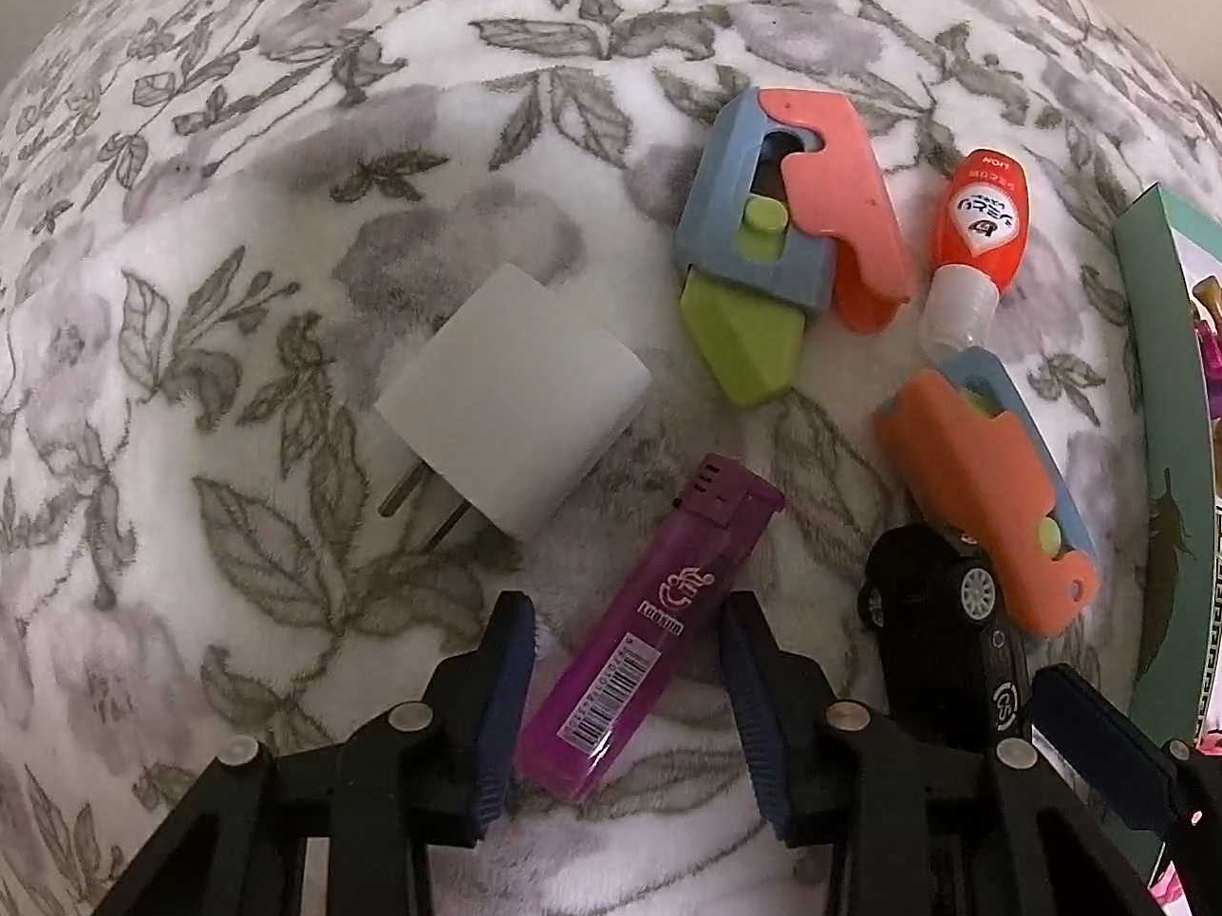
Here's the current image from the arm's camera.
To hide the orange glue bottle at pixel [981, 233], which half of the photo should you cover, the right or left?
right
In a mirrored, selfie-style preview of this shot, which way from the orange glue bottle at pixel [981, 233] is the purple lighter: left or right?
right
